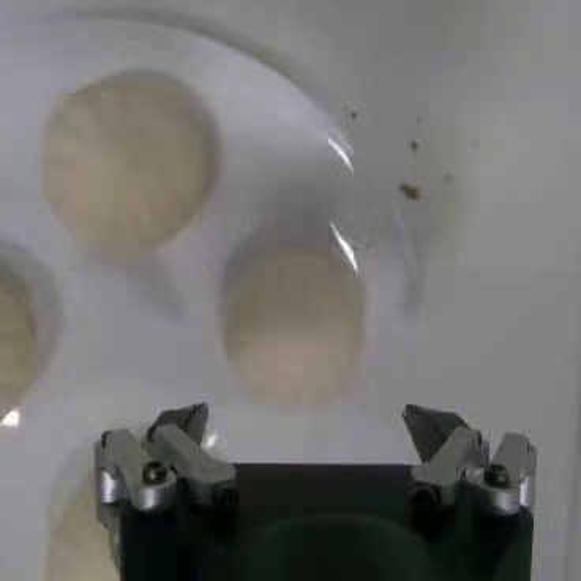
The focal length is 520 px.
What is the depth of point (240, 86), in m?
0.265
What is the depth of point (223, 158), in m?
0.267
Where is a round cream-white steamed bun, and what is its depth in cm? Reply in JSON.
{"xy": [128, 146], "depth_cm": 25.5}
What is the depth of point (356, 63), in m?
0.295
